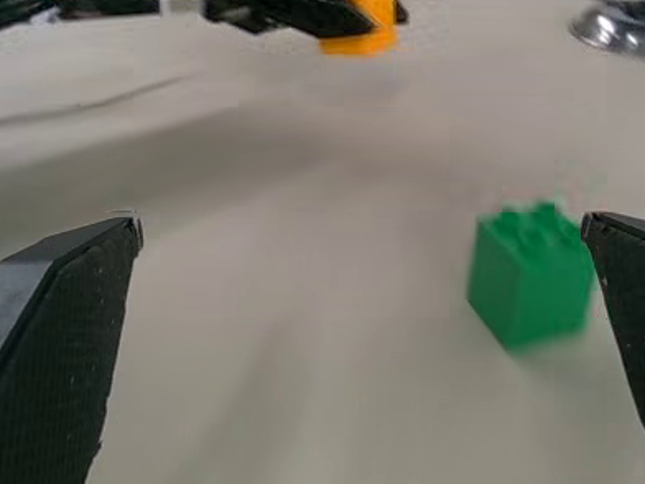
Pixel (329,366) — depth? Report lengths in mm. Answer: 242mm
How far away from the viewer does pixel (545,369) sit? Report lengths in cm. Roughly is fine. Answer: 24cm
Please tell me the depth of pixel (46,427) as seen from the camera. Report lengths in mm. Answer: 70mm
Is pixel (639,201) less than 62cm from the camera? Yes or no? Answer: yes
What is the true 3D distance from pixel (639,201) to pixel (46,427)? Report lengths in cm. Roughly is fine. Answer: 33cm
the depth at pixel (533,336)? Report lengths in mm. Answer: 245mm
